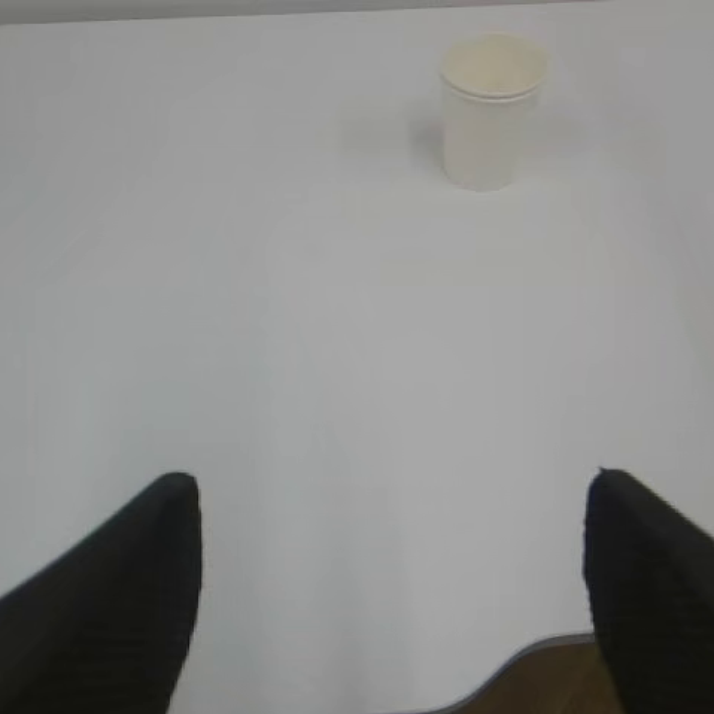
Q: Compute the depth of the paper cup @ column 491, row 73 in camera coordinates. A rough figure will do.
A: The paper cup @ column 491, row 73 is at a depth of 503 millimetres.
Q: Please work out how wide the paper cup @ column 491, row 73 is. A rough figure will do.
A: The real-world width of the paper cup @ column 491, row 73 is close to 57 millimetres.
